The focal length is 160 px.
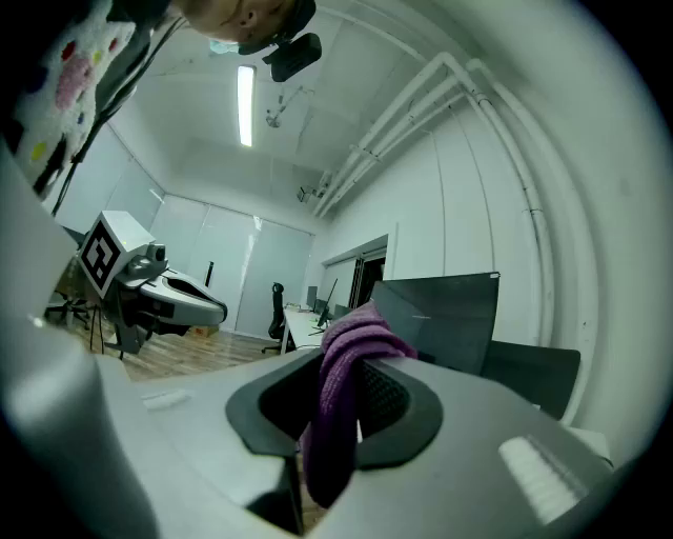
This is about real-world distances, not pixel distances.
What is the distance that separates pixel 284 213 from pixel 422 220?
3029 millimetres

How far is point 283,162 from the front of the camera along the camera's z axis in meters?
3.269

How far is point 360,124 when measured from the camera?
6.207 ft

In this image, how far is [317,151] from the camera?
2578 mm

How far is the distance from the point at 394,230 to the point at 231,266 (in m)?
2.962

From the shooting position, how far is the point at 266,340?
2863 mm

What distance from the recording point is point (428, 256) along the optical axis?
1040 millimetres

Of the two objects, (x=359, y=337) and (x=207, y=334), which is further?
(x=207, y=334)

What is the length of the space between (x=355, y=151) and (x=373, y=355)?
220.7 cm

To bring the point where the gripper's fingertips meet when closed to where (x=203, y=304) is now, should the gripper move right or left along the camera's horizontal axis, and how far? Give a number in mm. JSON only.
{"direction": "left", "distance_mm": 151}

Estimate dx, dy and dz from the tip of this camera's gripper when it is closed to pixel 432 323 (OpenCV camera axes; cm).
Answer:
(33.3, 13.3, 36.8)

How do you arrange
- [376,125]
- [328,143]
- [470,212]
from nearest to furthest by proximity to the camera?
1. [470,212]
2. [376,125]
3. [328,143]

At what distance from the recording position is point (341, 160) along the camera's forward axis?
8.791ft

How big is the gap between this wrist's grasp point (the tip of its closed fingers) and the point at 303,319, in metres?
1.917

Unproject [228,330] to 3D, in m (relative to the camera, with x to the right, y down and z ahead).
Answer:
(-2.076, 1.194, 2.648)

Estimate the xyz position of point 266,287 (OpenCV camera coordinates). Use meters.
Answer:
(-1.403, 0.394, 3.076)

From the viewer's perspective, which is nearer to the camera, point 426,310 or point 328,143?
point 426,310

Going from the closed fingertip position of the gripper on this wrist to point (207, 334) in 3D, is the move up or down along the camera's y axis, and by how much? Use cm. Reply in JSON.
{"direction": "down", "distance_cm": 104.4}

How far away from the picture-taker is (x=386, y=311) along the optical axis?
0.722 metres

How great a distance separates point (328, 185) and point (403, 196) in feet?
6.113

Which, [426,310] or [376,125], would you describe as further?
[376,125]

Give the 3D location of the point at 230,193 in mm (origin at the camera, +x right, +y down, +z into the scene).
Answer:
(-2244, -1610, 2870)

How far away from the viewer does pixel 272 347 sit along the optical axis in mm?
2382

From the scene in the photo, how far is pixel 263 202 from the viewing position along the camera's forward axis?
125.41 inches

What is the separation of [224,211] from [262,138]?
64.79 inches

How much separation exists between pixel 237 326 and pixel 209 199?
267.7 centimetres

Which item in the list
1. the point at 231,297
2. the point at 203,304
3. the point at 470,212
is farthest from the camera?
the point at 231,297
